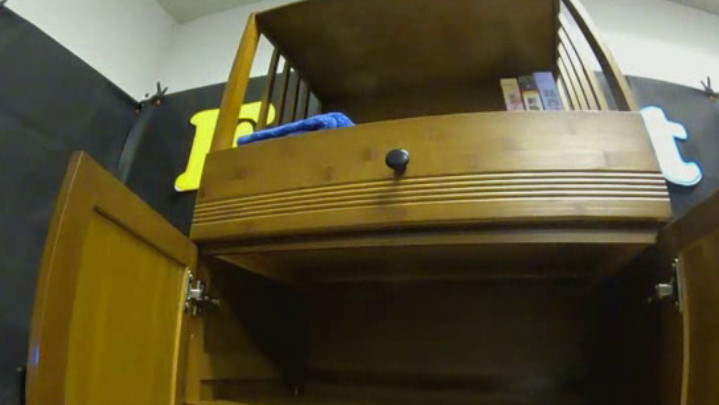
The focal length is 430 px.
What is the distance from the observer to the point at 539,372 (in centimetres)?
63.7

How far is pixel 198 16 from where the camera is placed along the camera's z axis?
254.8 cm

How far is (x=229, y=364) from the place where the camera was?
54.0cm

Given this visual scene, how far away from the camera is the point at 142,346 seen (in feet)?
1.23

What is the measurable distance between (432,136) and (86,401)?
46.3 cm

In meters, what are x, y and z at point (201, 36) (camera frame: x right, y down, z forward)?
(-0.946, -1.257, 2.404)

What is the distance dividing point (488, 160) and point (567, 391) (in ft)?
1.62

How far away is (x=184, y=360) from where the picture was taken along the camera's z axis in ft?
1.46

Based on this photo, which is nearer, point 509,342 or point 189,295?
point 189,295

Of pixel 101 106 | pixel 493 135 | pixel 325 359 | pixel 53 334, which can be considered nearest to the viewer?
pixel 53 334

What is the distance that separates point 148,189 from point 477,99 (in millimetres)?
939

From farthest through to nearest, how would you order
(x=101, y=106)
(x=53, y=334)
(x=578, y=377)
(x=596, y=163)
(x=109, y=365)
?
(x=101, y=106) > (x=578, y=377) > (x=596, y=163) > (x=109, y=365) > (x=53, y=334)

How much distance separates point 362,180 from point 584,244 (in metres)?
0.25

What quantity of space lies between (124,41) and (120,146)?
131.0 cm

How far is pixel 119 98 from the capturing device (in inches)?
51.23

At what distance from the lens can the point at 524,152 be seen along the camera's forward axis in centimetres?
42.6

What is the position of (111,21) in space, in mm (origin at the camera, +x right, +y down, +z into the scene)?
(-1351, -1296, 1968)

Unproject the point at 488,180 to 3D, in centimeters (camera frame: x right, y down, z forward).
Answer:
(13.1, -2.9, 42.2)

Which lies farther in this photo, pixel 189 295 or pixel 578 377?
pixel 578 377

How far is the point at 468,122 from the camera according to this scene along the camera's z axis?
0.47 metres

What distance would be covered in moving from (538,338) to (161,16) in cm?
293.4

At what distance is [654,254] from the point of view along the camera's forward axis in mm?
354

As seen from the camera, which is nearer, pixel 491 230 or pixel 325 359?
pixel 491 230
